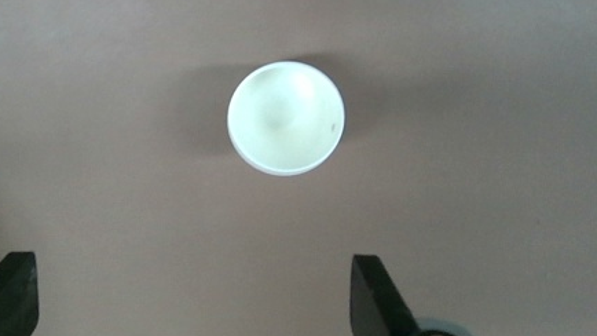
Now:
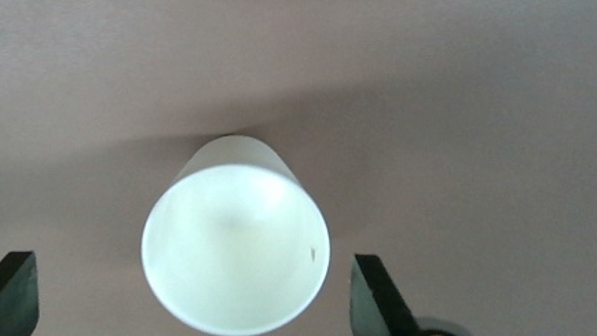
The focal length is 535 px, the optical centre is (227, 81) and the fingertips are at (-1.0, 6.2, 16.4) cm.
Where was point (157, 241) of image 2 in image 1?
[235, 110]
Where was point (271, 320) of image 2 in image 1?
[302, 165]
